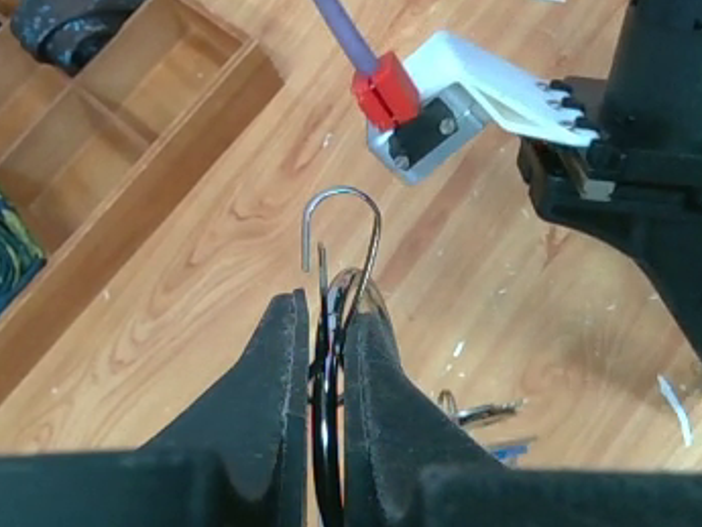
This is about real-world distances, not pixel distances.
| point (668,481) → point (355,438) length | 5.5 cm. |
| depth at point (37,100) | 55.4 cm. |
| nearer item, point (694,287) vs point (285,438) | Point (285,438). |
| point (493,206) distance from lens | 43.8 cm. |
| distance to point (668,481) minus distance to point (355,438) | -5.2 cm. |
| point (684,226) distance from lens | 28.2 cm. |
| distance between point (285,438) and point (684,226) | 23.6 cm. |
